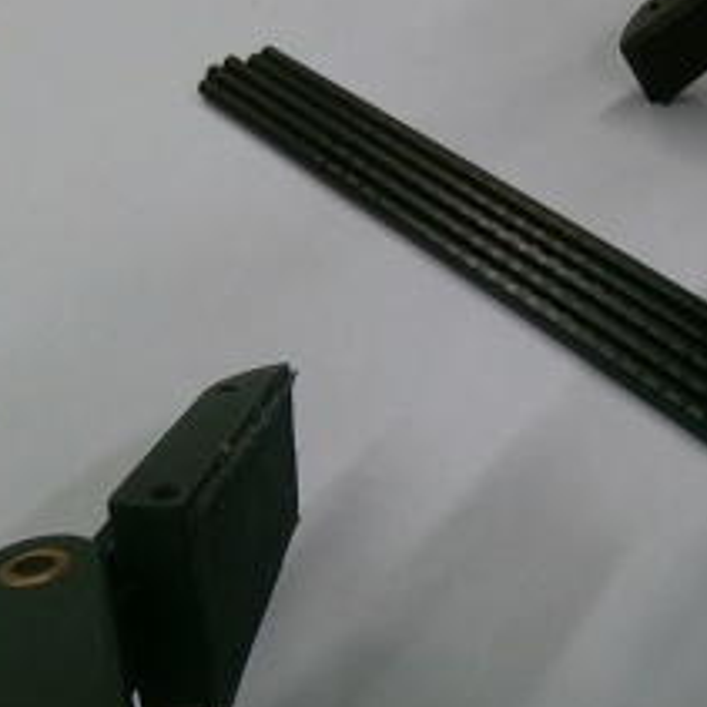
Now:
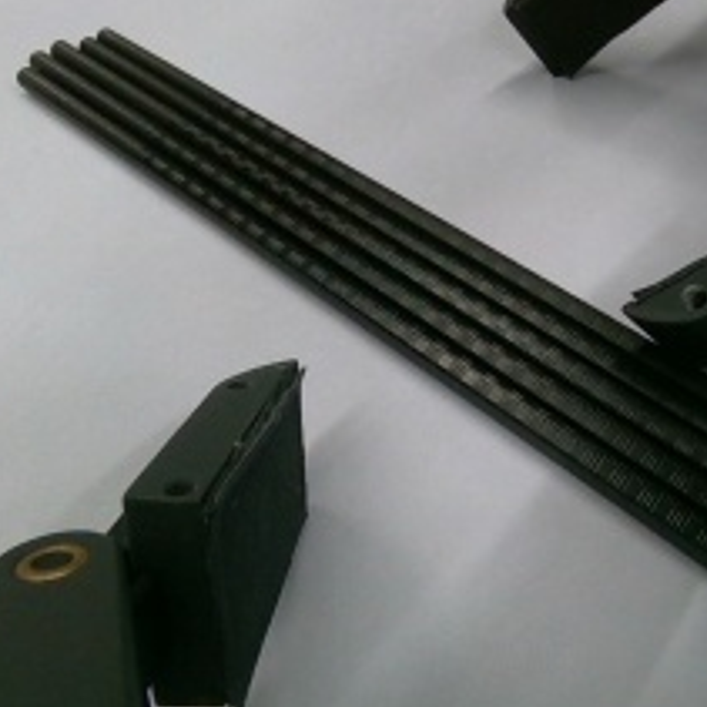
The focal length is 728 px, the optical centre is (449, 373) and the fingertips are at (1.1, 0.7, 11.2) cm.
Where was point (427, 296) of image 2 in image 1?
[569, 288]
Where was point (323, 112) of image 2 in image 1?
[459, 126]
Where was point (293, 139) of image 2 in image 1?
[443, 150]
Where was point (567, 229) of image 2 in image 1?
[675, 237]
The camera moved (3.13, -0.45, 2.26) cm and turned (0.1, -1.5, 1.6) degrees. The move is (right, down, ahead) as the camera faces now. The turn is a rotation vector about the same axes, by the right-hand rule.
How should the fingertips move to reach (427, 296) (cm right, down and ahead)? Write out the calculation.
Match in image 1: (569, 288)
Lens distortion: small
With the camera's turn undone = (569, 288) rotated by (-0.1, 1.5, -1.6) degrees = (586, 285)
Parallax in x = 586 − 427 = 159 px
Pixels from centre = 586 − 449 = 137 px
Depth = (focal length × move right − pixels from centre × move ahead) ÷ parallax = (728 × 3.13 − 137 × 2.26) ÷ 159 = (2278.64 − 309.62) ÷ 159 = 1969.02 ÷ 159 = 12.4 cm
Right of the camera = (x − centre x) × depth ÷ focal length = (427 − 449) × 12.4 ÷ 728 = -0.4 cm
Down from the camera = (y − centre y) × depth ÷ focal length = (296 − 373) × 12.4 ÷ 728 = -1.3 cm
Offset = (right, down, depth) − fingertips = (-0.4, -1.3, 12.4) − (1.1, 0.7, 11.2) = (-1.5, -2.0, 1.2) cm
Between the fingers? no
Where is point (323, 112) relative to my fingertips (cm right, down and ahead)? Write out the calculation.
Match in image 1: (459, 126)
Lens distortion: small
With the camera's turn undone = (459, 126) rotated by (-0.1, 1.5, -1.6) degrees = (471, 127)
Parallax in x = 471 − 323 = 148 px
Pixels from centre = 471 − 449 = 22 px
Depth = (focal length × move right − pixels from centre × move ahead) ÷ parallax = (728 × 3.13 − 22 × 2.26) ÷ 148 = (2278.64 − 49.72) ÷ 148 = 2228.92 ÷ 148 = 15.1 cm
Right of the camera = (x − centre x) × depth ÷ focal length = (323 − 449) × 15.1 ÷ 728 = -2.6 cm
Down from the camera = (y − centre y) × depth ÷ focal length = (112 − 373) × 15.1 ÷ 728 = -5.4 cm
Offset = (right, down, depth) − fingertips = (-2.6, -5.4, 15.1) − (1.1, 0.7, 11.2) = (-3.7, -6.1, 3.9) cm
Between the fingers? no
